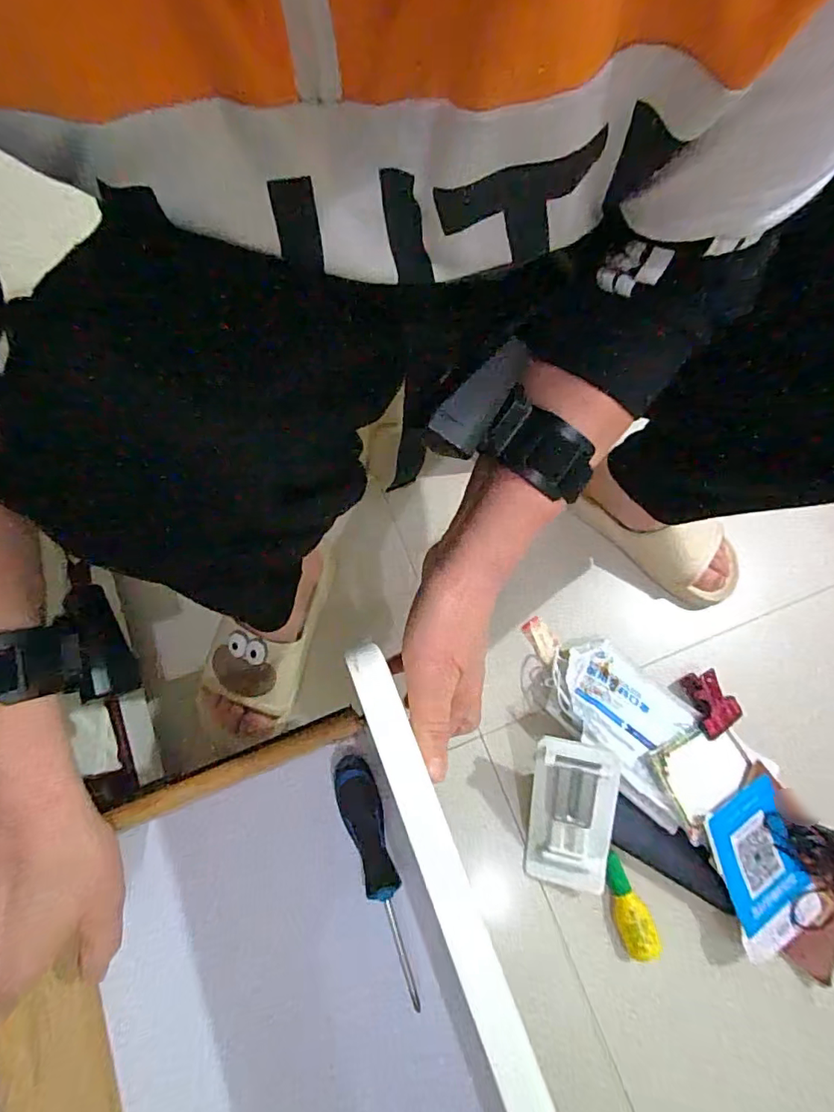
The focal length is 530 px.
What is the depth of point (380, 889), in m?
0.384
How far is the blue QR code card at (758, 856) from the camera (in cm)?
54.5
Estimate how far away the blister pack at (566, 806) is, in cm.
52.8
